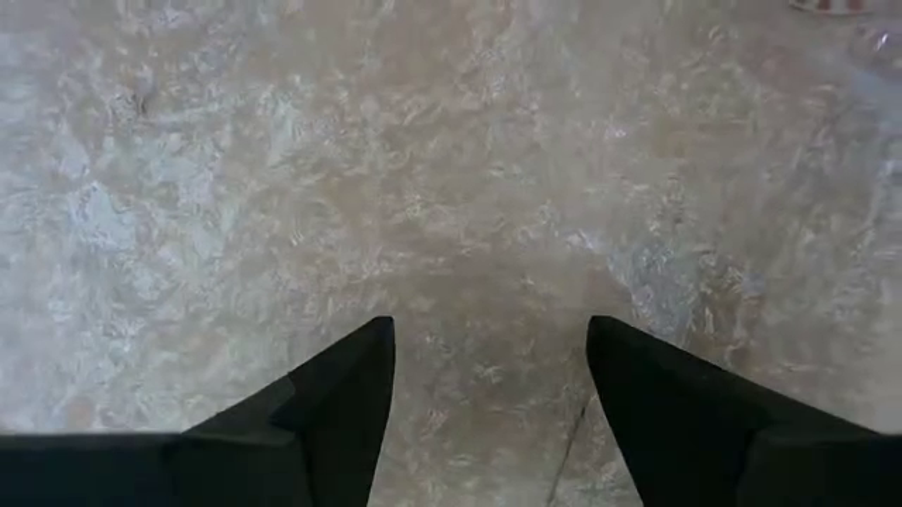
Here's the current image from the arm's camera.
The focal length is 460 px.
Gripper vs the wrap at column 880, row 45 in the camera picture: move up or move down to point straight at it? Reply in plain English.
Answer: Nudge it up.
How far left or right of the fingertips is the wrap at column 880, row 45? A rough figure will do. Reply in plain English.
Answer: My estimate is 4 in to the right.
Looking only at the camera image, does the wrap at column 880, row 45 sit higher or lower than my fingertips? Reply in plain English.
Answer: In the camera image, the wrap at column 880, row 45 appears higher than the fingertips.
